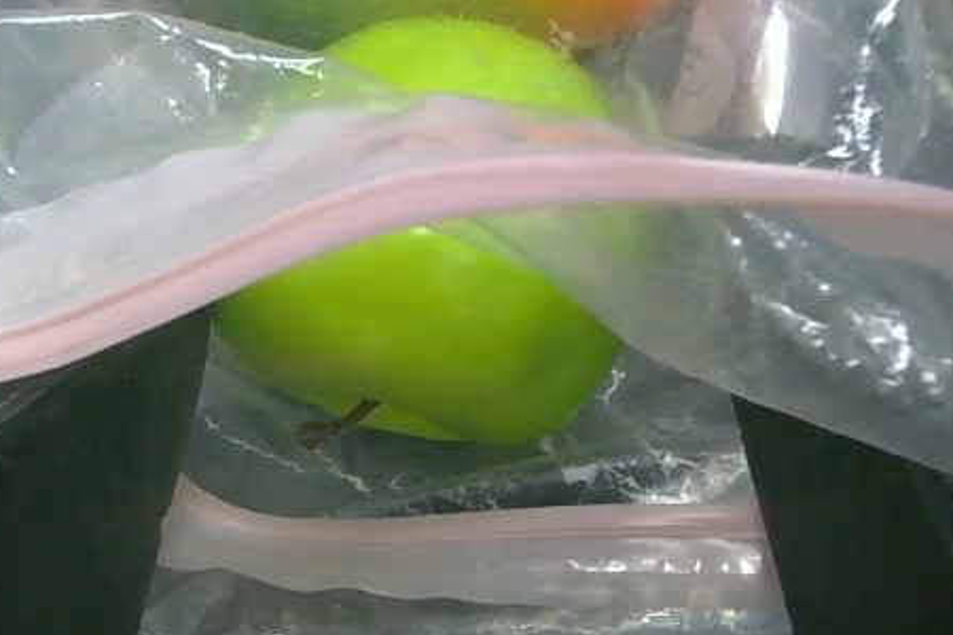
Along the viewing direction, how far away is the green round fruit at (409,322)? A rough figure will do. 13 cm.
